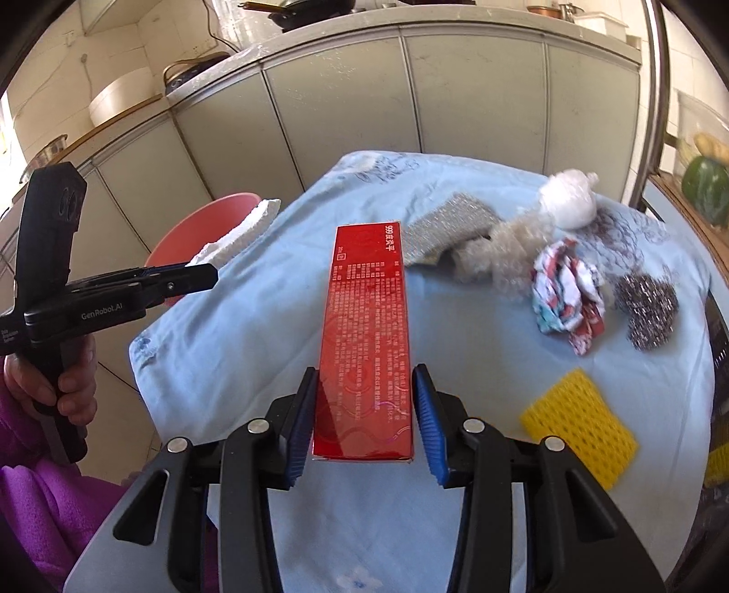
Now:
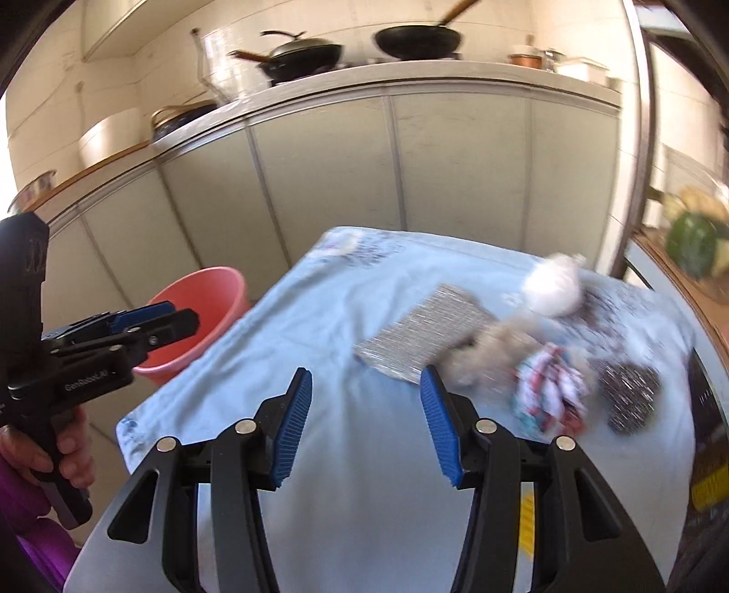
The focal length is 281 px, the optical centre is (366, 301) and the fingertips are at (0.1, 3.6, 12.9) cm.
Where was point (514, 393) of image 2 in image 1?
[531, 286]
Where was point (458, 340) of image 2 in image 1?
[473, 234]
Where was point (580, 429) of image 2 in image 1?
[599, 329]
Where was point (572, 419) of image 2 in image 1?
[591, 316]
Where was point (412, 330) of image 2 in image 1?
[426, 228]
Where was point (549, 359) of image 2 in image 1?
[566, 248]
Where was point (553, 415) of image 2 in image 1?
[571, 304]
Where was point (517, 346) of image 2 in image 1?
[532, 240]
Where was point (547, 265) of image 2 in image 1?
[560, 178]
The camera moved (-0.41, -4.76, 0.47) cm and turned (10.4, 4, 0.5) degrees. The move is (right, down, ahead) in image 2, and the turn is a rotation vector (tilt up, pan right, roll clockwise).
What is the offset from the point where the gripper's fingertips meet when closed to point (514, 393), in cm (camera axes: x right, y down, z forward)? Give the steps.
Same point in image 1: (531, 286)
Lens distortion: too large to triangulate
Estimated depth ≈ 18.7 cm
Right of the camera ≈ 11.5 cm
Down from the camera ≈ 7.2 cm
Offset = (right, down, depth) − fingertips = (11.5, 7.2, 18.7) − (0.1, 3.6, 12.9) = (11.4, 3.6, 5.8) cm
Would the fingertips close on that exact spot? no
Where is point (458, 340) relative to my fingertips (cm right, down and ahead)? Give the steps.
Same point in image 1: (473, 234)
Lens distortion: too large to triangulate
Estimated depth ≈ 21.2 cm
Right of the camera ≈ 7.3 cm
Down from the camera ≈ 3.1 cm
Offset = (right, down, depth) − fingertips = (7.3, 3.1, 21.2) − (0.1, 3.6, 12.9) = (7.2, -0.5, 8.3) cm
Would the fingertips close on that exact spot? no
